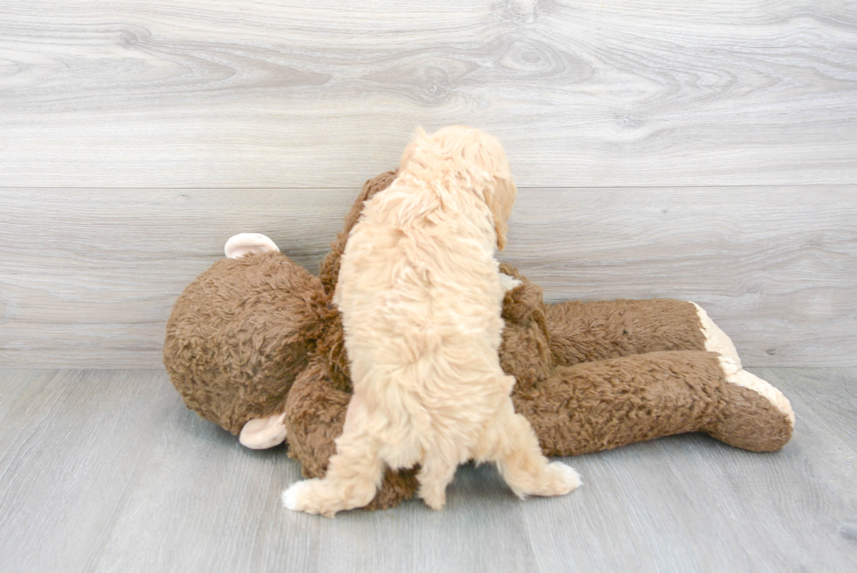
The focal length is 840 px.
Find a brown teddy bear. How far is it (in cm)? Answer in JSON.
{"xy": [548, 351], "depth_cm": 83.2}
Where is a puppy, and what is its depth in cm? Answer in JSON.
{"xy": [429, 333], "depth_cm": 67.6}
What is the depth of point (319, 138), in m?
0.859
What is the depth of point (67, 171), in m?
0.871
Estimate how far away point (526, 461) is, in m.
0.727
